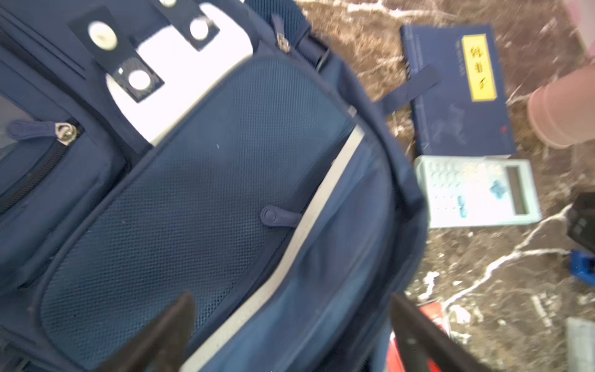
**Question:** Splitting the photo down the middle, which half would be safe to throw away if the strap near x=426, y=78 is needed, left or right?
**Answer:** left

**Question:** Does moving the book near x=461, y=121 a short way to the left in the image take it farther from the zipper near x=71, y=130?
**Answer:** no

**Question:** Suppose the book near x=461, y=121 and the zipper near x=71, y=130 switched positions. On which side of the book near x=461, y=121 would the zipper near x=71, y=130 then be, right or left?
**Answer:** right

